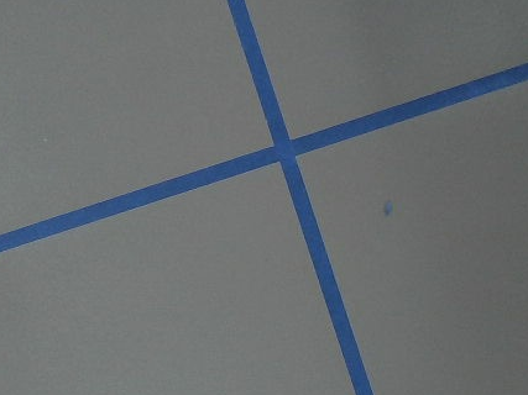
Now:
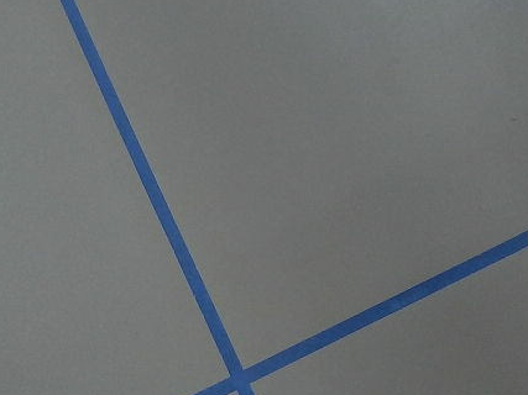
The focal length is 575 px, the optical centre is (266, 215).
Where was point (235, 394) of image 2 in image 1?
[277, 165]
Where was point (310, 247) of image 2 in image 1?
[388, 10]
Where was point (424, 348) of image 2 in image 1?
[499, 143]
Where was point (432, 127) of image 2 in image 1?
out of view
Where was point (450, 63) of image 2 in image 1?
out of view
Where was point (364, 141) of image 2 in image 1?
out of view
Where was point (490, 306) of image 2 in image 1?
out of view
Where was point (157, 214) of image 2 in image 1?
out of view
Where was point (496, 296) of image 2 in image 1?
out of view
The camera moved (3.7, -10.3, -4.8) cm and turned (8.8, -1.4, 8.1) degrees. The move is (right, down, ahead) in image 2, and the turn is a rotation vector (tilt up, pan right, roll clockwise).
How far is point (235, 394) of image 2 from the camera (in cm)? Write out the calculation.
Match in image 1: (277, 165)
Lens distortion: small
Without the rotation = (277, 165) rotated by (-8.8, 1.4, -8.1) degrees = (290, 251)
Disparity in y = 251 - 394 = -143 px
Pixels from centre = 251 - 215 = 36 px
Depth = (focal length * move down - pixels from centre * move ahead) / disparity = (575 * (-10.3) - 36 * (-4.8)) / (-143) = (-5922.5 - (-172.8)) / (-143) = -5749.7 / (-143) = 40.2 cm
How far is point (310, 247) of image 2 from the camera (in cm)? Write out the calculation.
Match in image 1: (388, 10)
Lens distortion: small
Without the rotation = (388, 10) rotated by (-8.8, 1.4, -8.1) degrees = (374, 89)
Disparity in y = 89 - 247 = -158 px
Pixels from centre = 89 - 215 = -126 px
Depth = (focal length * move down - pixels from centre * move ahead) / disparity = (575 * (-10.3) - (-126) * (-4.8)) / (-158) = (-5922.5 - 604.8) / (-158) = -6527.3 / (-158) = 41.3 cm
